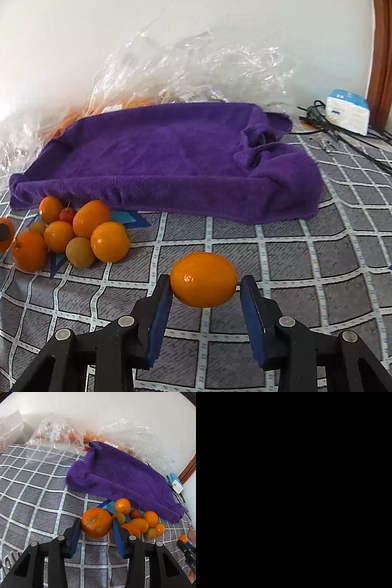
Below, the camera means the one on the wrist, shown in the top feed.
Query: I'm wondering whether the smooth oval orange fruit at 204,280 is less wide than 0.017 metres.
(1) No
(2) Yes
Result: 1
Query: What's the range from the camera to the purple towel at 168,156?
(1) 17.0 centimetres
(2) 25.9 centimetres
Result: 2
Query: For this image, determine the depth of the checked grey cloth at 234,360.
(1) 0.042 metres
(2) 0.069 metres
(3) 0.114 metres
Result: 3
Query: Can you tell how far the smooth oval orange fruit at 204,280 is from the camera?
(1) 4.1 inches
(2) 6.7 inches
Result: 1
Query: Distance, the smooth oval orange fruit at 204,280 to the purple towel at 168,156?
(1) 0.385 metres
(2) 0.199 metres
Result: 2
